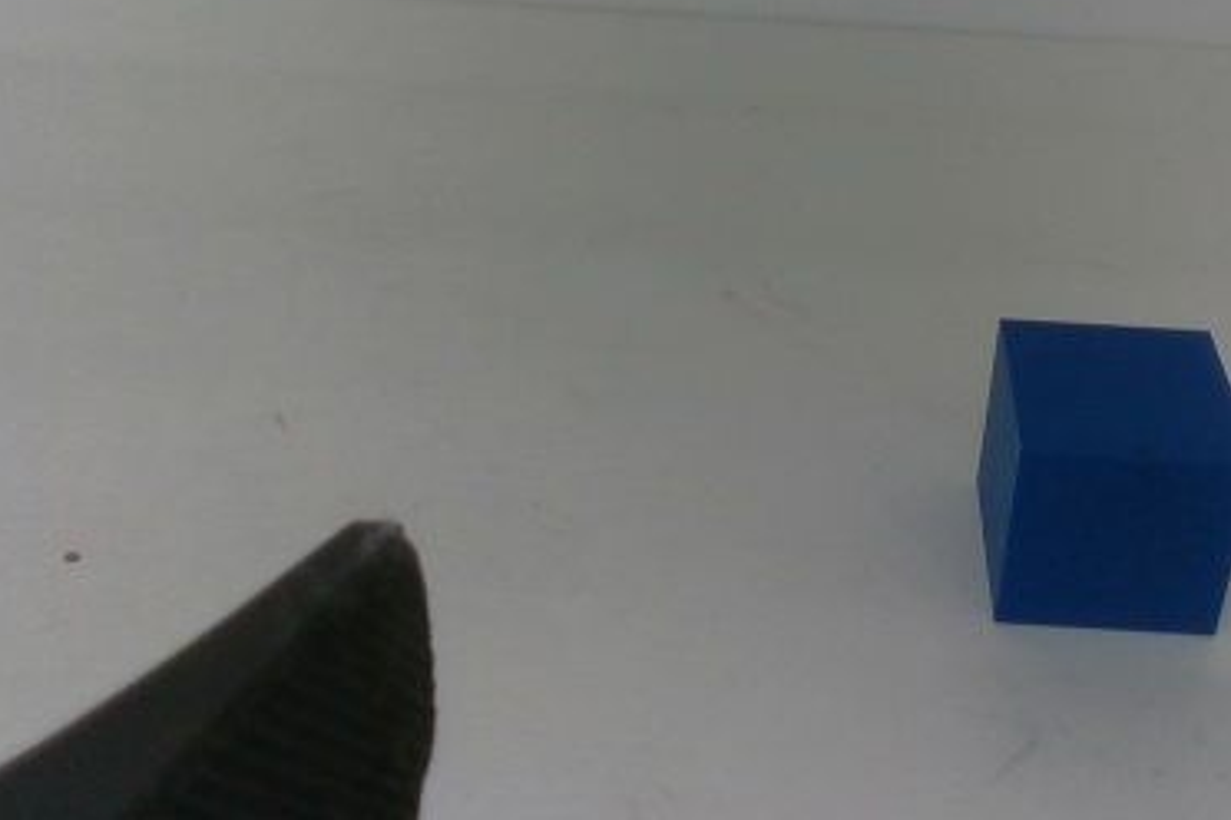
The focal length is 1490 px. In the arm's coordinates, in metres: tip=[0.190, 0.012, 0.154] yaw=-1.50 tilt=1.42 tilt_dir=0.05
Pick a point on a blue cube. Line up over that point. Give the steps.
Blue cube: pixel (1110, 471)
Where the gripper would land: below the image
Gap right in the image: about 0.066 m
Gap up in the image: about 0.164 m
Image right, in the arm's axes = (cos(yaw), sin(yaw)) = (cos(-1.50), sin(-1.50)) = (0.071, -0.997)
Image up, in the arm's axes = (-sin(yaw), cos(yaw)) = (0.997, 0.071)
Move = gap right * image right + gap up * image up = 0.066 * (0.071, -0.997) + 0.164 * (0.997, 0.071) = (0.168, -0.054) m
New position = tip + move = (0.190, 0.012) + (0.168, -0.054) = (0.358, -0.042) m
Distance to move = sqrt(0.168^2 + (-0.054)^2) = 0.176 m
Lined up already (within 0.02 m)? 0.176 >= 0.02, so no
